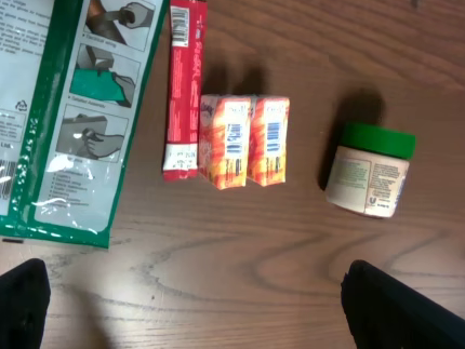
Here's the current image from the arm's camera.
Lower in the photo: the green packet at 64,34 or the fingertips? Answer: the fingertips
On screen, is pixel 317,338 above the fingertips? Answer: no
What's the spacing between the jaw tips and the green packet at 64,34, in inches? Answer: 9.0
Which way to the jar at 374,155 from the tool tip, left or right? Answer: right
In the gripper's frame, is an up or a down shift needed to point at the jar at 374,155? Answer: down
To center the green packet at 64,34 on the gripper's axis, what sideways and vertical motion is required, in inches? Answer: 3.8 to the left, 1.5 up
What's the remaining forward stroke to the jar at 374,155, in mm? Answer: 219
